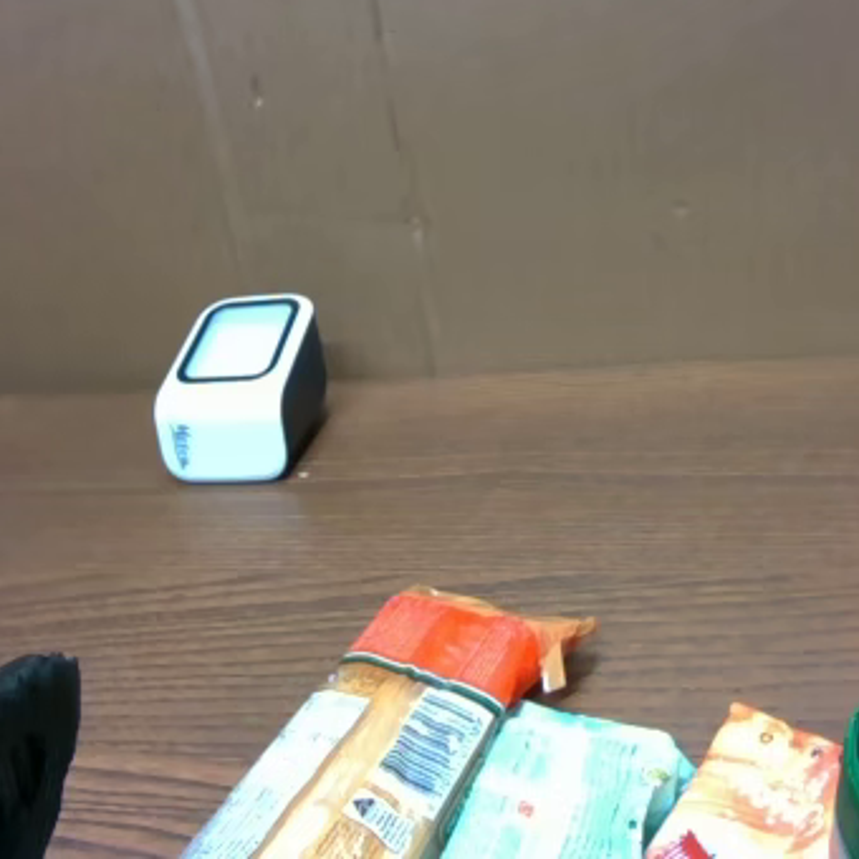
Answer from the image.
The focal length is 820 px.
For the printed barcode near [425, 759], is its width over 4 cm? no
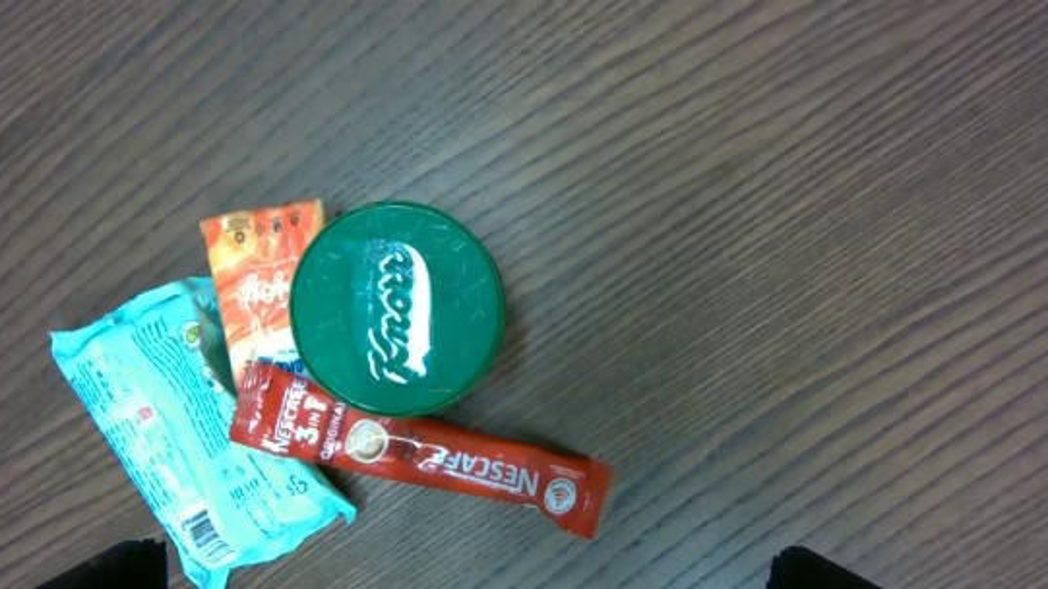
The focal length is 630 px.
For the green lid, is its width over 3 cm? yes
